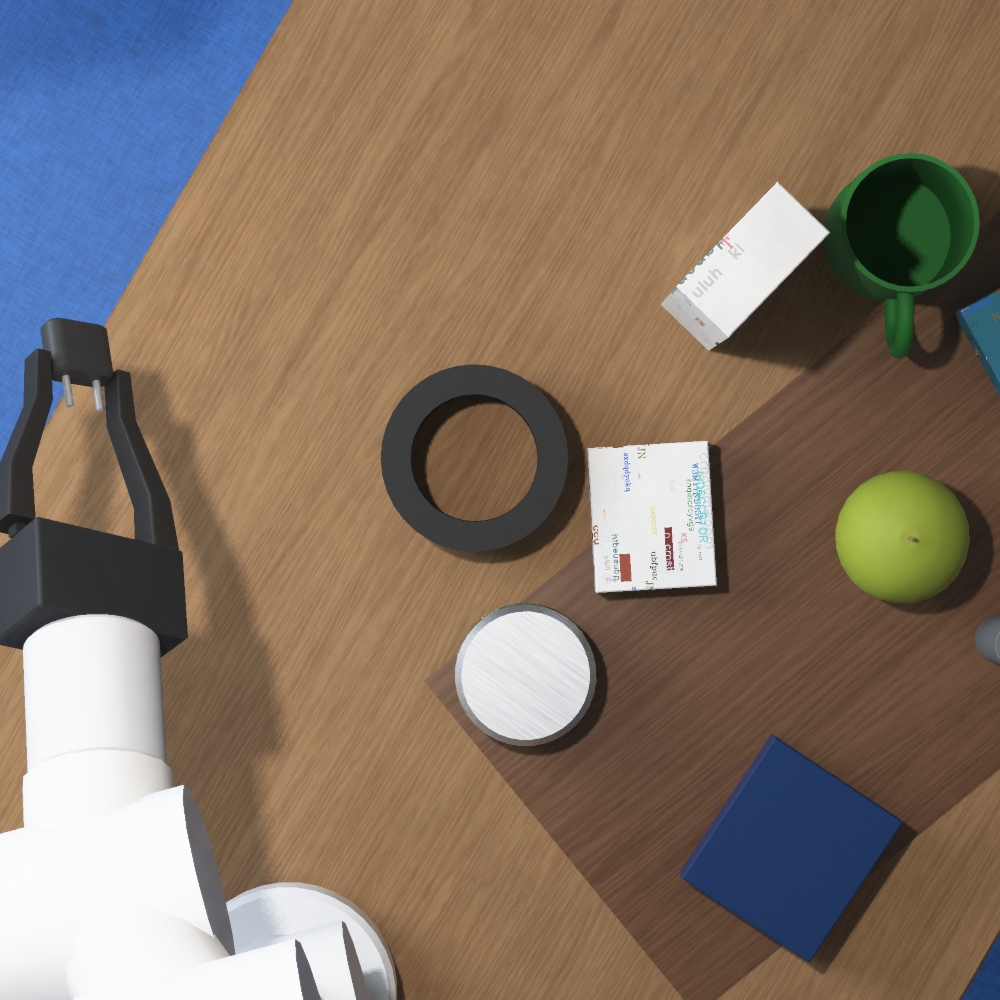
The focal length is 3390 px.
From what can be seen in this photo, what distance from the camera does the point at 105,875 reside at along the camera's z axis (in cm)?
163.6

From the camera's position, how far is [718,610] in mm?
2067

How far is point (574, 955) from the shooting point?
2.07m

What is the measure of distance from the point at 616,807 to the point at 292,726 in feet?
0.67

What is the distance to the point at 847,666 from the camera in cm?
206.7

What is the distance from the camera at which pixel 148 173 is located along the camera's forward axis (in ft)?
9.49

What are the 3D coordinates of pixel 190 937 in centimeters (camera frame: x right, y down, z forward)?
(-14.8, 20.9, 162.1)

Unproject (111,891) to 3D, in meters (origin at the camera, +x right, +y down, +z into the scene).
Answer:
(-0.187, 0.188, 1.632)

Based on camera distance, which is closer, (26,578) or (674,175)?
(26,578)

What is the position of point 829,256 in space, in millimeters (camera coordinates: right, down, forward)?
(199, -147, 2049)

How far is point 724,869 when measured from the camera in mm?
2036

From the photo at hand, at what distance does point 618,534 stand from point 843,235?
22.8 cm

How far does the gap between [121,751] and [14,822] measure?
40.7 cm

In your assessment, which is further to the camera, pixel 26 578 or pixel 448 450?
pixel 448 450

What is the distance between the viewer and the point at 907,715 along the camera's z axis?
2.07 metres

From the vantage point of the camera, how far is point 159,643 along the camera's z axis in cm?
174.8

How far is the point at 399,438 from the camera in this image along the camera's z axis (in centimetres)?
201.9

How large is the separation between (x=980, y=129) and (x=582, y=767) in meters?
0.46

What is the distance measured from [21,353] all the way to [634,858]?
101.9cm

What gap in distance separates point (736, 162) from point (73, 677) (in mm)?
590
